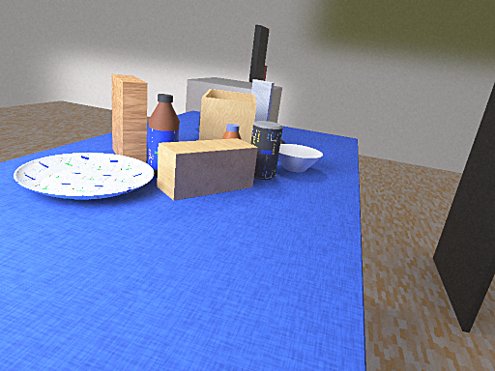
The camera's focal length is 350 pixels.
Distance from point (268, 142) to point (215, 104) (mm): 225
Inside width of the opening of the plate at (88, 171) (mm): 226
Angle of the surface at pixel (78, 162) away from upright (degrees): 62
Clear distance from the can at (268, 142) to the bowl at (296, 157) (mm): 25
